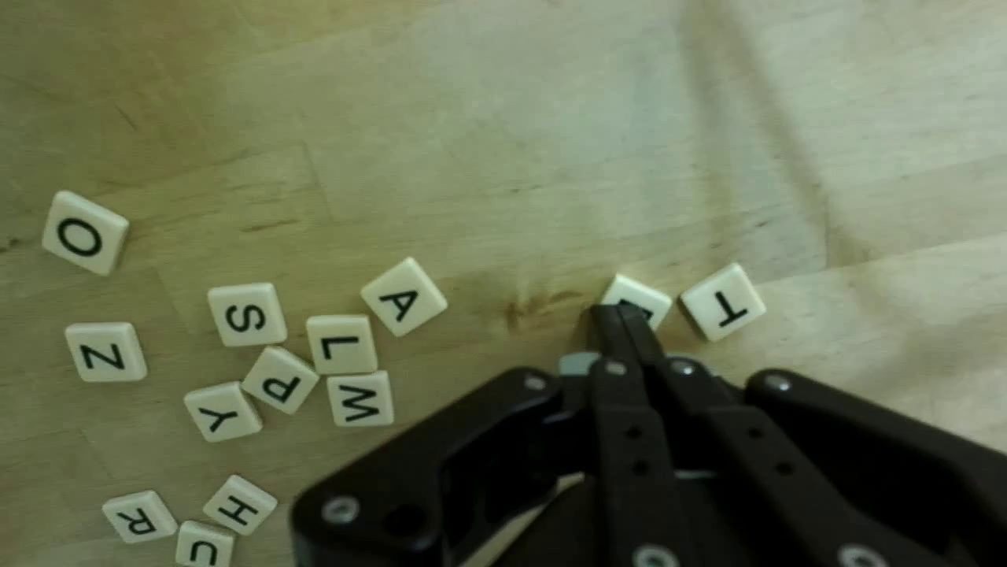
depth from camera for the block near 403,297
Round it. 17cm
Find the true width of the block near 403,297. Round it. 2cm
